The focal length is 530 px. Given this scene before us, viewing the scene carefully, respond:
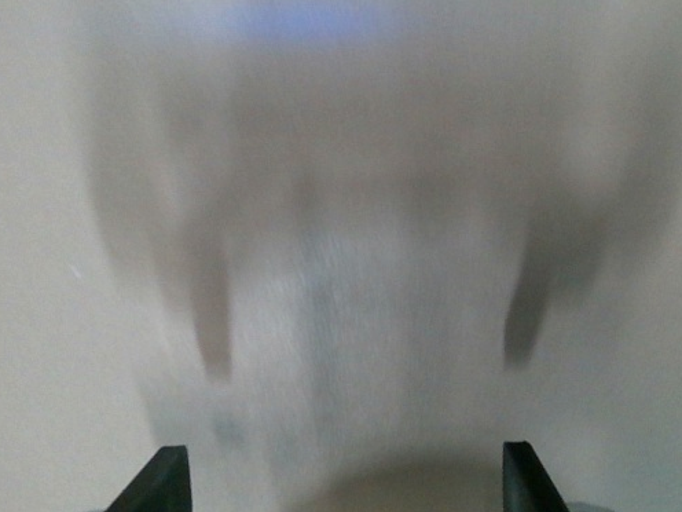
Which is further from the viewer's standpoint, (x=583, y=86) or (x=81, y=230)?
(x=81, y=230)

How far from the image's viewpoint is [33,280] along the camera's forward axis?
0.15m

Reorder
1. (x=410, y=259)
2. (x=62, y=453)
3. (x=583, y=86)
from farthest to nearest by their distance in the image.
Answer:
1. (x=62, y=453)
2. (x=410, y=259)
3. (x=583, y=86)

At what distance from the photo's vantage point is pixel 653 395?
6.39 inches

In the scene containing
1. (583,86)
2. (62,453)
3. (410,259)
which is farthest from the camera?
(62,453)

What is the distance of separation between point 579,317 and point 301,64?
0.342 feet

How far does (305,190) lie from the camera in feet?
0.45

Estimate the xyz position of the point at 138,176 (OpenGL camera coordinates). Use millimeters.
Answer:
(-51, 20, -139)

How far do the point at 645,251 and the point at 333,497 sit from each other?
5.16 inches

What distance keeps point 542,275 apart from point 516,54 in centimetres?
6.0

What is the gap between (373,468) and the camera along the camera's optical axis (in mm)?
180

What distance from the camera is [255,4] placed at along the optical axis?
12.0 centimetres

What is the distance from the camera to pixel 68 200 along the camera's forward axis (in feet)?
0.47

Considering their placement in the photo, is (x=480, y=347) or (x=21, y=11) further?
(x=480, y=347)

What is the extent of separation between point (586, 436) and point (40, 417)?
17.7cm

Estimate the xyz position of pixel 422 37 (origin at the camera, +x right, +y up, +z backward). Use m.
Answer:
(0.019, 0.050, -0.121)

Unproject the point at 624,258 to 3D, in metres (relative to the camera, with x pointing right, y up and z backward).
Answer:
(0.079, -0.001, -0.142)

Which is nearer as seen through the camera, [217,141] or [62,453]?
[217,141]

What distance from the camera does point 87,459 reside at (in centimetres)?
18.3

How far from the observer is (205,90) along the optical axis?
0.13 metres

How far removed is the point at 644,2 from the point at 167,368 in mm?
160

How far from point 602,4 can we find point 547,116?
0.088 ft

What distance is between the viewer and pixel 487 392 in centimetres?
16.4
